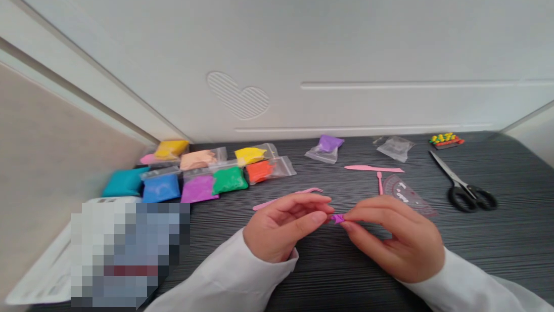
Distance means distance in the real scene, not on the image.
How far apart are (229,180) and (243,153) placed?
7.6cm

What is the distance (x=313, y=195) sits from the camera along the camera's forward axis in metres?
0.149

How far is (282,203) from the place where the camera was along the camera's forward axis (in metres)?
0.154

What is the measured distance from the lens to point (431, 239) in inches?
3.54

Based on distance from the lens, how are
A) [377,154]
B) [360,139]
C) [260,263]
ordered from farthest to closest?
[360,139] > [377,154] > [260,263]

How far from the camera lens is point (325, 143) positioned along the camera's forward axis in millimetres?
308

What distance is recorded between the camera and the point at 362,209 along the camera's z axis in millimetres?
119

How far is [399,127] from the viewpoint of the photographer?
296 mm

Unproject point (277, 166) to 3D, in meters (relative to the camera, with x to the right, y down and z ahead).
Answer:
(0.003, 0.026, 0.300)

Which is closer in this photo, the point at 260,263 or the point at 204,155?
the point at 260,263

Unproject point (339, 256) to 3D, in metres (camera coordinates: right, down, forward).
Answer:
(0.078, 0.171, 0.178)

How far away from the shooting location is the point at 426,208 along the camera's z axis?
193 mm

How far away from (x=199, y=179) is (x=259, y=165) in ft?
0.352

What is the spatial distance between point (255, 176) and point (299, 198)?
14.5 centimetres

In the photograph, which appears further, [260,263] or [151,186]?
[151,186]

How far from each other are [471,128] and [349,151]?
28.2cm

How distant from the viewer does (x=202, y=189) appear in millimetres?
293

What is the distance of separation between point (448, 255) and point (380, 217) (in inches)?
2.99

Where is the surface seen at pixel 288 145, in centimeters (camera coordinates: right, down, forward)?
(2.6, -2.6, 33.5)

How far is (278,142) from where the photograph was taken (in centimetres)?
34.6

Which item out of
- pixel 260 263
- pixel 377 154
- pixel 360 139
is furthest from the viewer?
pixel 360 139

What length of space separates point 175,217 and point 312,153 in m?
0.259
